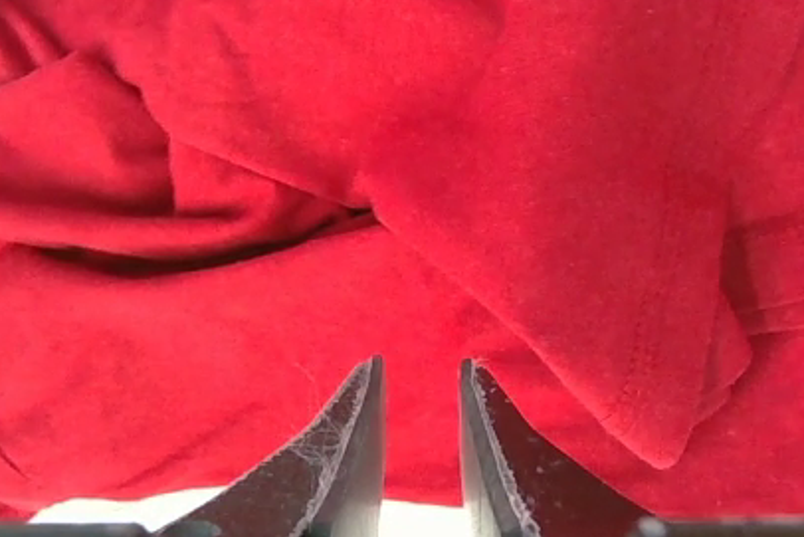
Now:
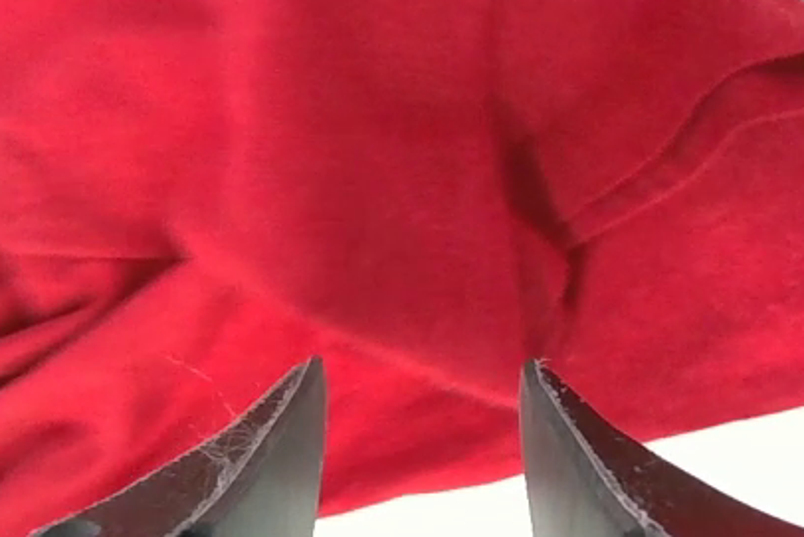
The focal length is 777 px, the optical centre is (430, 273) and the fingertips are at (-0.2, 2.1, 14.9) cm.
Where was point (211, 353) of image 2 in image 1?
[362, 324]
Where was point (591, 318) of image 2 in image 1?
[757, 402]
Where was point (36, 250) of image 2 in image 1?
[207, 147]
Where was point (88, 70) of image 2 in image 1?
out of view
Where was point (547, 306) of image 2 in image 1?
[719, 380]
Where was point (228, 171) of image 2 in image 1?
[466, 159]
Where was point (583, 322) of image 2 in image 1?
[749, 403]
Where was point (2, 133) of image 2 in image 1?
[211, 20]
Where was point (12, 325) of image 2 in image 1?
[150, 209]
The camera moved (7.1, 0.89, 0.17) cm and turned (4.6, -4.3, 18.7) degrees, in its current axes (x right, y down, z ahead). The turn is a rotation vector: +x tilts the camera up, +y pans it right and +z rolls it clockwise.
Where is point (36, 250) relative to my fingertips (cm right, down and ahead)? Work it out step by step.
Same point in image 1: (207, 147)
Lens distortion: small
Corrected for the turn = (207, 147) rotated by (-4.6, 4.3, -18.7) degrees = (251, 278)
Shift in x = 251 - 36 = 215 px
Pixels from centre = 251 - 430 = -179 px
Depth = (focal length * move right - pixels from centre * move ahead) / shift = (777 * 7.1 - (-179) * 0.17) / 215 = (5516.7 - (-30.43)) / 215 = 5547.13 / 215 = 25.8 cm
Right of the camera = (x - centre x) * depth / focal length = (36 - 430) * 25.8 / 777 = -13.1 cm
Down from the camera = (y - centre y) * depth / focal length = (250 - 273) * 25.8 / 777 = -0.8 cm
Offset = (right, down, depth) - fingertips = (-13.1, -0.8, 25.8) - (-0.2, 2.1, 14.9) = (-12.9, -2.9, 10.9) cm
Between the fingers? no
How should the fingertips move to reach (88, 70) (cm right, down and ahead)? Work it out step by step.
Same point in image 1: out of view, so can't triangulate
Depth ≈ 23.9 cm
Right of the camera = (x - centre x) * depth / focal length = (88 - 430) * 23.9 / 777 = -10.5 cm
Down from the camera = (y - centre y) * depth / focal length = (70 - 273) * 23.9 / 777 = -6.2 cm
Offset = (right, down, depth) - fingertips = (-10.5, -6.2, 23.9) - (-0.2, 2.1, 14.9) = (-10.3, -8.3, 9.0) cm
Between the fingers? no
